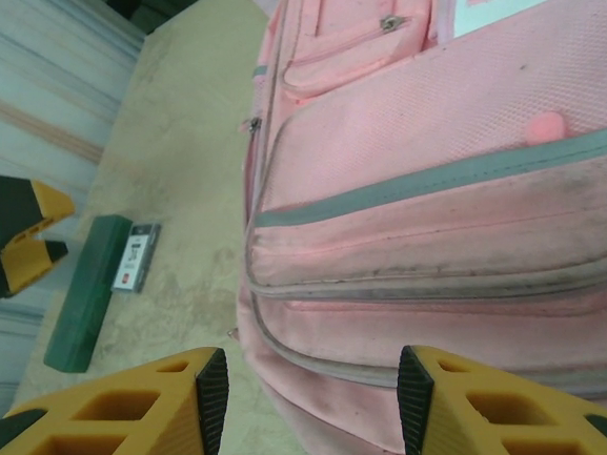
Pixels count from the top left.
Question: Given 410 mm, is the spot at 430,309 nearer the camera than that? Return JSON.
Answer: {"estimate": true}

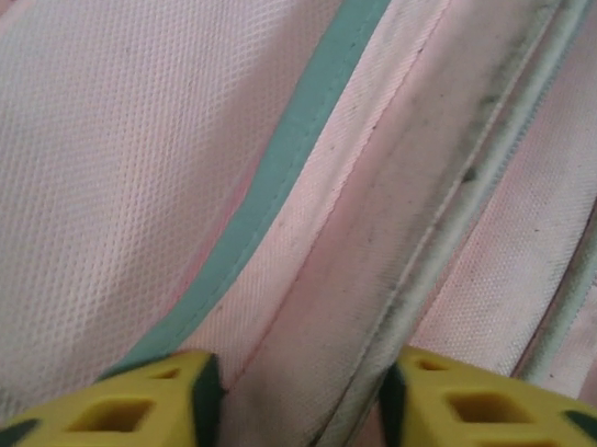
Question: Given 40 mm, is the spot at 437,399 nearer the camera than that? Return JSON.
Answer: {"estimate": false}

